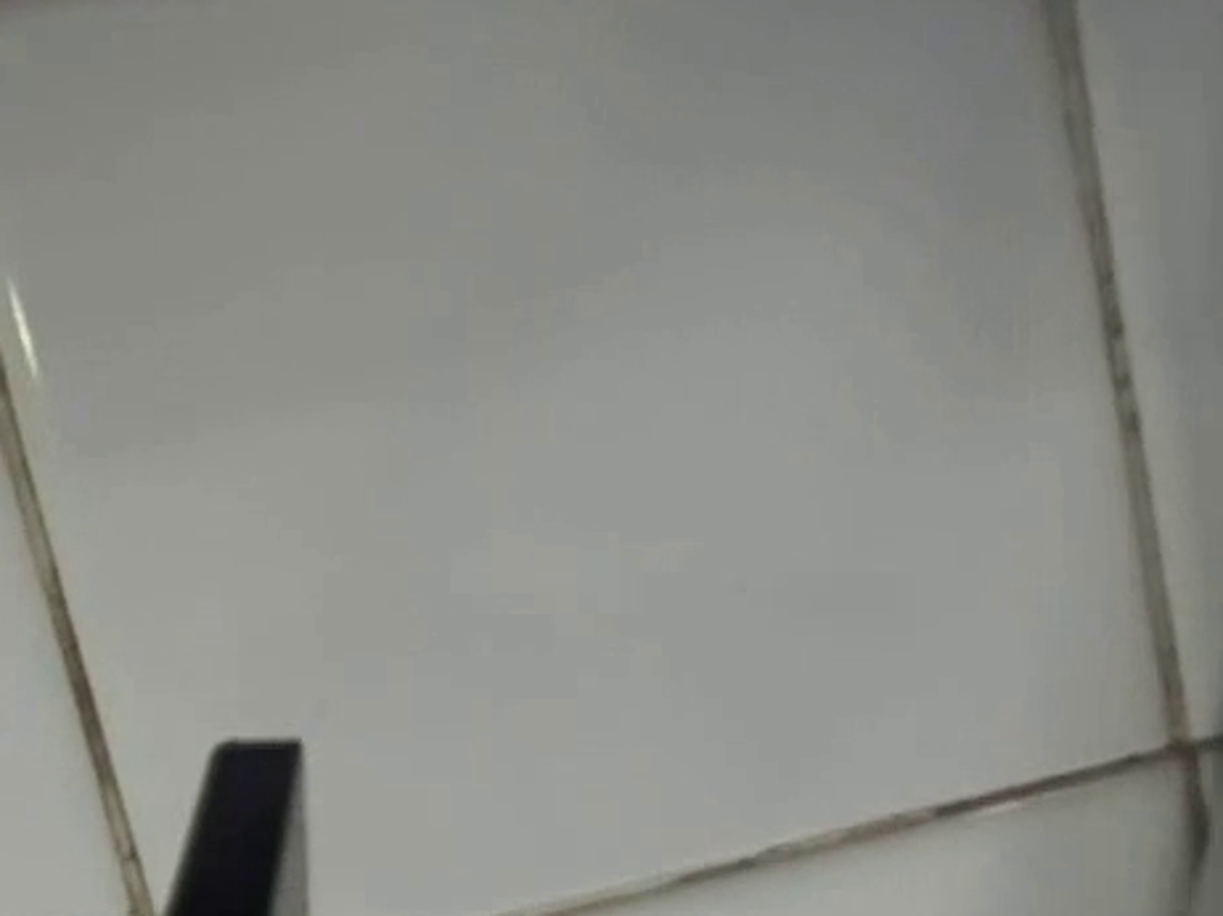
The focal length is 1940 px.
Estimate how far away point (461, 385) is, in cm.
19.7
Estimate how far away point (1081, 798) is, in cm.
21.1
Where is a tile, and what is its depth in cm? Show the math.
Pixel: (557, 364)
Edge pixels: (49, 508), (1085, 266)
Size in the image = √((1085 − 49)² + (508 − 266)²) = 1064 px
Physical size ≈ 10.9 cm
Distance = focal length × physical size ÷ size in the image = 1940 × 10.9 ÷ 1064 = 19.9 cm
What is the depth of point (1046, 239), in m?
0.20
